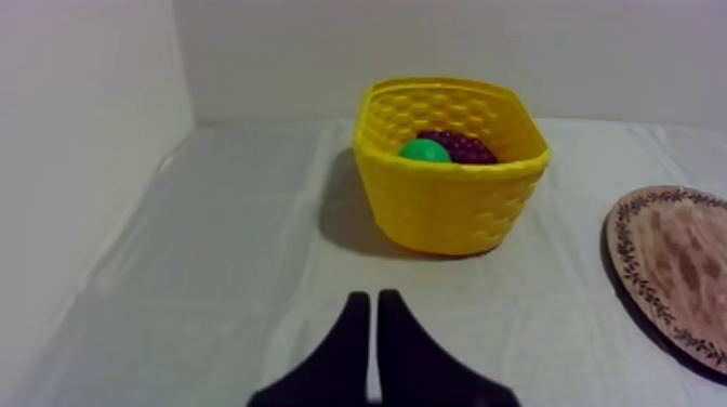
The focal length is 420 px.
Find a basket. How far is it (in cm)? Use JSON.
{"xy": [448, 205], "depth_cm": 36.3}
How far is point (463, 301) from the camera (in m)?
0.362
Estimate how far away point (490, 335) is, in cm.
32.9
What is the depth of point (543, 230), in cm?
42.9
